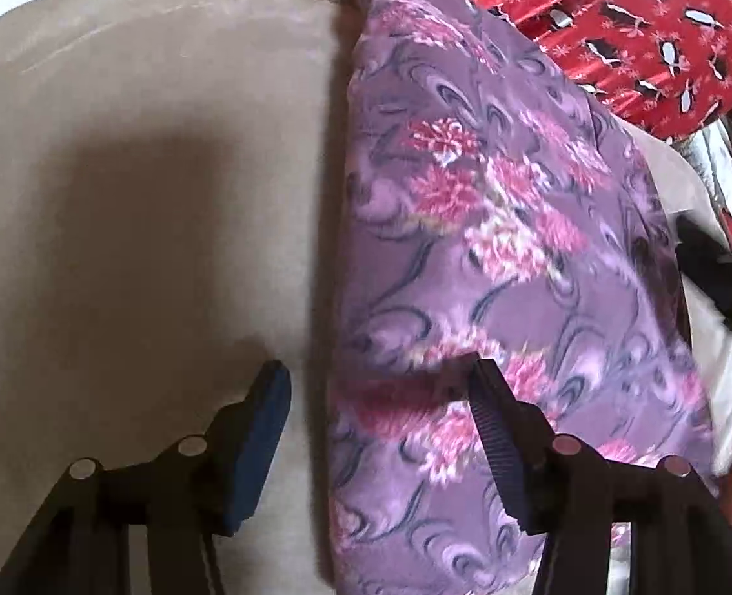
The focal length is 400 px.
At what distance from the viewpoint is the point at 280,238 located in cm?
14.9

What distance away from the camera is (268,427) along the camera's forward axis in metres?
0.100

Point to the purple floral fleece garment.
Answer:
(488, 254)

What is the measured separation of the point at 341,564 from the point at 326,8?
285mm

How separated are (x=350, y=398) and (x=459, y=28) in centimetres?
18.4

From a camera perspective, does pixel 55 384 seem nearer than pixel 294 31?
Yes

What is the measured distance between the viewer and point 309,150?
0.538ft

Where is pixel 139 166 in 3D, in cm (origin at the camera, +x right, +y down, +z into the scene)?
(-9.3, -5.1, 13.7)

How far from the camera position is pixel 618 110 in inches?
13.82

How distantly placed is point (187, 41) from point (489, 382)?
0.205 meters

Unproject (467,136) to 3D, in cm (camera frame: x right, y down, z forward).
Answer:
(3.8, -6.0, 13.7)

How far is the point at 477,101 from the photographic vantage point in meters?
0.150

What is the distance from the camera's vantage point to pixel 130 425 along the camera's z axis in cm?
11.3

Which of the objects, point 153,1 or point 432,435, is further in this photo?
point 153,1

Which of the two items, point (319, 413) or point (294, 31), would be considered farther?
point (294, 31)

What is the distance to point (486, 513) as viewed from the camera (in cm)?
11.9

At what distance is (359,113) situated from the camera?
145 mm

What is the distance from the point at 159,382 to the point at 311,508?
0.067m
